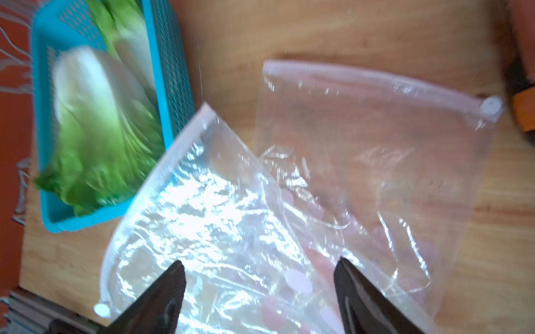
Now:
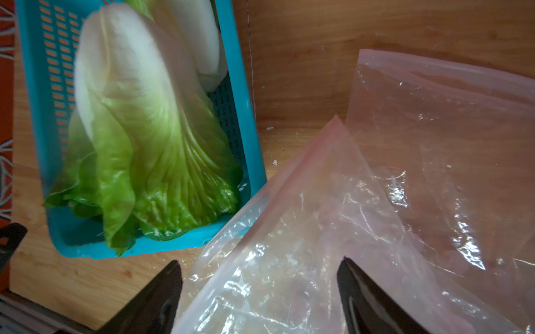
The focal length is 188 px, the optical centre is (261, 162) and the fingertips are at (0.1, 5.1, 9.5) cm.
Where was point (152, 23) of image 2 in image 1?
[109, 56]
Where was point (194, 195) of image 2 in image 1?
[129, 169]
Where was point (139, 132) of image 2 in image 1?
[90, 126]
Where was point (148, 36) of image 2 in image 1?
[99, 64]
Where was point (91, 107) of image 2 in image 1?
[61, 112]
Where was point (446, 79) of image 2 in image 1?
[325, 78]
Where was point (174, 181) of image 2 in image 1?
[114, 159]
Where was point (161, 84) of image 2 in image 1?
[106, 95]
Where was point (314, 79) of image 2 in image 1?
[243, 88]
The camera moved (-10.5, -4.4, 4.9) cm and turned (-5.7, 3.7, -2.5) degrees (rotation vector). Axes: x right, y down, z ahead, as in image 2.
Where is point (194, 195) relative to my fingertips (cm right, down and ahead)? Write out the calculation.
In image 1: (129, 169)
Lens distortion: small
Without the rotation = (129, 169) rotated by (5.7, -3.7, 2.5) degrees = (110, 144)
Disparity in x = 110 − 194 = -84 px
Pixels from centre = 110 − 261 = -151 px
Depth = (focal length × move right − pixels from centre × move ahead) ÷ disparity = (188 × (-10.5) − (-151) × 4.9) ÷ (-84) = (-1974 − (-739.9)) ÷ (-84) = -1234.1 ÷ (-84) = 14.7 cm
Right of the camera ≈ -5.2 cm
Down from the camera ≈ 2.4 cm
From the fingertips = (right, down, depth) − fingertips = (-5.2, 2.4, 14.7) − (0.1, 5.1, 9.5) = (-5.3, -2.7, 5.2) cm
Between the fingers? no
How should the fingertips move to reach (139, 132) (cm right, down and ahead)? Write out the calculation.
In image 1: (90, 126)
Lens distortion: small
Without the rotation = (90, 126) rotated by (5.7, -3.7, 2.5) degrees = (63, 95)
Disparity in x = 63 − 139 = -76 px
Pixels from centre = 63 − 261 = -198 px
Depth = (focal length × move right − pixels from centre × move ahead) ÷ disparity = (188 × (-10.5) − (-198) × 4.9) ÷ (-76) = (-1974 − (-970.2)) ÷ (-76) = -1003.8 ÷ (-76) = 13.2 cm
Right of the camera = (x − centre x) × depth ÷ focal length = (139 − 261) × 13.2 ÷ 188 = -8.6 cm
Down from the camera = (y − centre y) × depth ÷ focal length = (132 − 162) × 13.2 ÷ 188 = -2.1 cm
From the fingertips = (right, down, depth) − fingertips = (-8.6, -2.1, 13.2) − (0.1, 5.1, 9.5) = (-8.7, -7.2, 3.7) cm
Between the fingers? no
